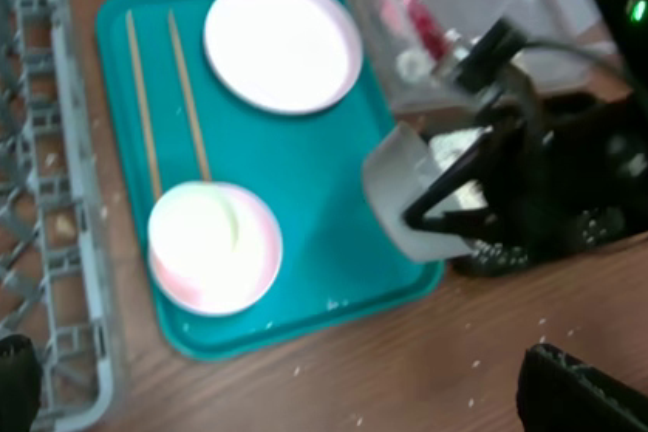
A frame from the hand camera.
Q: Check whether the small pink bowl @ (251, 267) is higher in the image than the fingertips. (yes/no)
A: yes
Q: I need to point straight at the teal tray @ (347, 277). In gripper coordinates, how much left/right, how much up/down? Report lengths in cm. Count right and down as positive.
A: (6.8, 24.3)
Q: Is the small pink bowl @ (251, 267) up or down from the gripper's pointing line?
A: down
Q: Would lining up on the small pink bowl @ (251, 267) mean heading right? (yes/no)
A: no
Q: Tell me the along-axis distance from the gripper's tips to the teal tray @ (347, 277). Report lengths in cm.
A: 35.6
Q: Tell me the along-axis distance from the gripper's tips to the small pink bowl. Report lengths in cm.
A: 30.8
